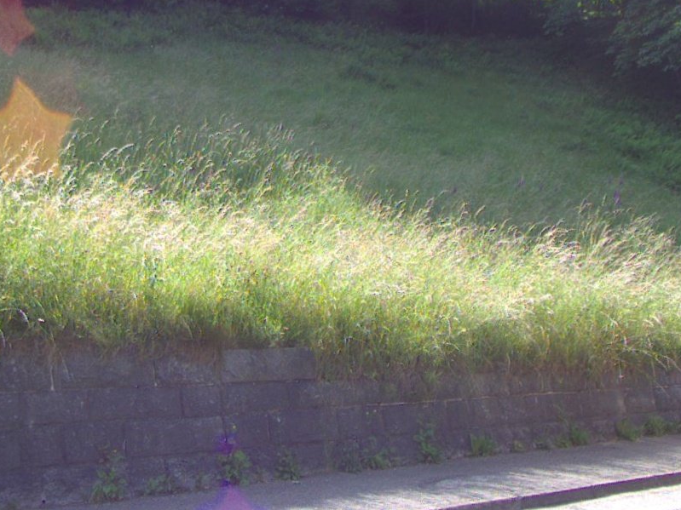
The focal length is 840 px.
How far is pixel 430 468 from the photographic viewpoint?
8235 mm

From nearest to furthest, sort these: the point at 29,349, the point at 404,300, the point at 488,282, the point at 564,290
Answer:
the point at 29,349
the point at 404,300
the point at 488,282
the point at 564,290

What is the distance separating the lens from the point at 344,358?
8.67m

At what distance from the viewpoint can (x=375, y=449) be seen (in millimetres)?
8440

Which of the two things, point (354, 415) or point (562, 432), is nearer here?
point (354, 415)

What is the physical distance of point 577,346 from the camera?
11.1 meters

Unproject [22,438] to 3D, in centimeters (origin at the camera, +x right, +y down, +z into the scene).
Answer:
(-245, 137, 614)

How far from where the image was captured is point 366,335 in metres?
8.96

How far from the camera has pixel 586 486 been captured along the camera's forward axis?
321 inches

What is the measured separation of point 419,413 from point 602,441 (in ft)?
7.91

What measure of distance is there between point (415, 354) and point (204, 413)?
274 centimetres

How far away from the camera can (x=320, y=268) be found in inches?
349

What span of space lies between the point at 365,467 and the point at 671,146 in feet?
104

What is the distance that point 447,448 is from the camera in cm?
918

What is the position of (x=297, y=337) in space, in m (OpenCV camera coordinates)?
(-0.43, 0.79, 8.48)

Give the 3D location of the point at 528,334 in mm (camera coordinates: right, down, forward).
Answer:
(2124, 909, 10428)

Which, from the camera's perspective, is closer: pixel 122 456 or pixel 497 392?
pixel 122 456

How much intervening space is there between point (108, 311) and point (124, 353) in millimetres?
420

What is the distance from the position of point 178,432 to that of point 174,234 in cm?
230

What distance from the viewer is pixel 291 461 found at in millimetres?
7733

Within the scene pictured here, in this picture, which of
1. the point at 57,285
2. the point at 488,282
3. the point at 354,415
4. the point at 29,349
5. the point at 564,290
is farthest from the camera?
the point at 564,290

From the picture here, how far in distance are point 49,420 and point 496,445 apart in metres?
5.25

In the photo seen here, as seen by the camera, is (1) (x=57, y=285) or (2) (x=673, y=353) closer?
(1) (x=57, y=285)
